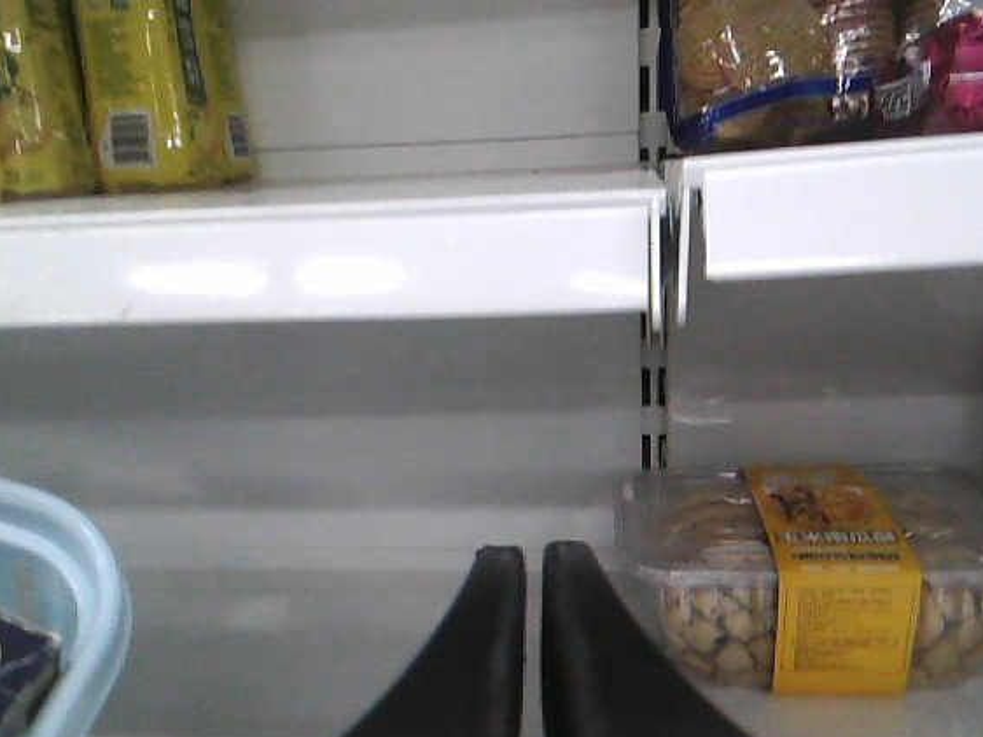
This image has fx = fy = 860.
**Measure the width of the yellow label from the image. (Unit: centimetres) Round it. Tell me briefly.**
Around 7 cm, I'd say.

